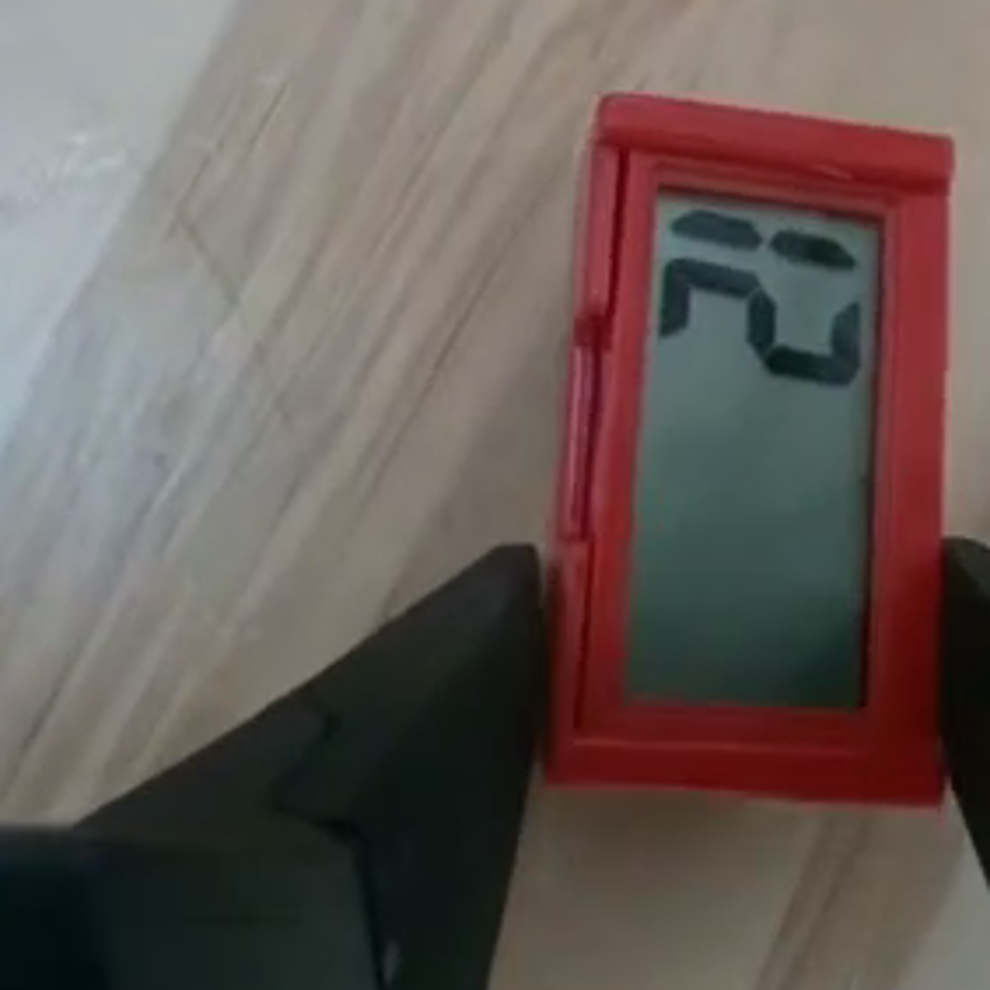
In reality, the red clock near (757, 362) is 3.3 centimeters wide.
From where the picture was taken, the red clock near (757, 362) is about 9.9 centimeters away.
